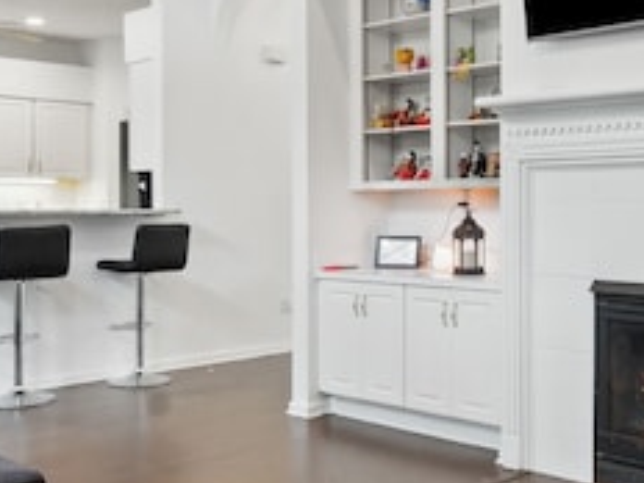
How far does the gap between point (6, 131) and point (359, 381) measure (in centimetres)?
580

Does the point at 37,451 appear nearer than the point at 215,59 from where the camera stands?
Yes

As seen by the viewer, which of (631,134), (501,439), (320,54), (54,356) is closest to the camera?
(631,134)

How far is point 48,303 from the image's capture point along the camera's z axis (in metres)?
6.39

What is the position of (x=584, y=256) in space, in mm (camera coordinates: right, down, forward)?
(1151, 68, 3786)

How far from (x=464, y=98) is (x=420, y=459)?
1.96 m

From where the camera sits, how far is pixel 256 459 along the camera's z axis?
437 cm

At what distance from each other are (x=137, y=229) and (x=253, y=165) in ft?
3.88

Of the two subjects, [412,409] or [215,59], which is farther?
[215,59]

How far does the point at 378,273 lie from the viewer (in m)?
4.99

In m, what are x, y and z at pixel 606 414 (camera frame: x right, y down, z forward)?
(1.22, 0.74, 3.70)

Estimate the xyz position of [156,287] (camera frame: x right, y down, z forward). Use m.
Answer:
(-1.15, 0.32, 6.80)

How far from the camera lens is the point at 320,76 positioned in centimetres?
523

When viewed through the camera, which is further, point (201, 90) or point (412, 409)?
point (201, 90)

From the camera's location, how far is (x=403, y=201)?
540 centimetres

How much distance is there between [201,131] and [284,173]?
80 centimetres

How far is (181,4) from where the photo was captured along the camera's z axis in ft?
22.2

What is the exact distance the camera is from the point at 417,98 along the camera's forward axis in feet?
17.5

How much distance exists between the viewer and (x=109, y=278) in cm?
666

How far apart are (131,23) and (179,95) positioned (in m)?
0.70

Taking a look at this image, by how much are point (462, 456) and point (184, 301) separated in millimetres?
3176

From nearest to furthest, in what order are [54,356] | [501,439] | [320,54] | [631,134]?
[631,134] → [501,439] → [320,54] → [54,356]

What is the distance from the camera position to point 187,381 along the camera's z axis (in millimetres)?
6382
